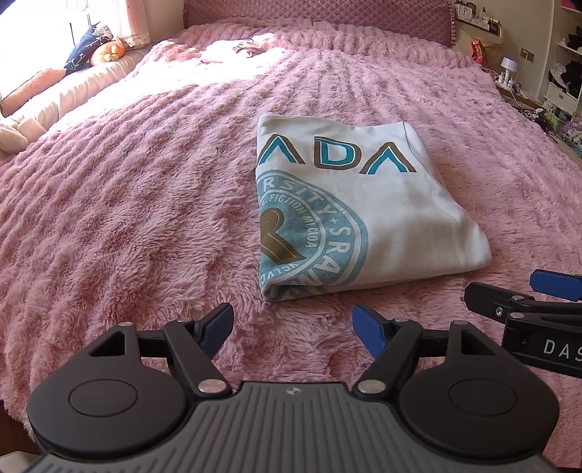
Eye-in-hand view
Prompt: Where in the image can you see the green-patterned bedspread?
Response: I don't see a green-patterned bedspread.

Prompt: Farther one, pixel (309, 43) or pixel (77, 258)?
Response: Pixel (309, 43)

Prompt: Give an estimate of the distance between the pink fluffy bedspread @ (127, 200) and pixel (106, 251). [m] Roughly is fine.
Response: About 0.10 meters

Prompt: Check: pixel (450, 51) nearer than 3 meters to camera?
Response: Yes

